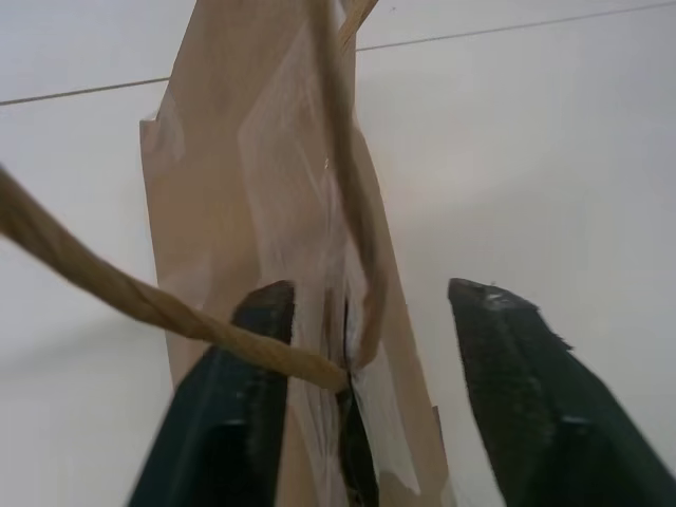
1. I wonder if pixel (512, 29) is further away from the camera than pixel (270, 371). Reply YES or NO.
YES
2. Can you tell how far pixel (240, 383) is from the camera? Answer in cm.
I'd say 6.3 cm.
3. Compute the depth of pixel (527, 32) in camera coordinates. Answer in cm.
Roughly 29.8 cm.
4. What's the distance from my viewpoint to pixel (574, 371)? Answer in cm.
That's 6.6 cm.
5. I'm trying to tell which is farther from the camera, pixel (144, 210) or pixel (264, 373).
Pixel (144, 210) is the more distant one.
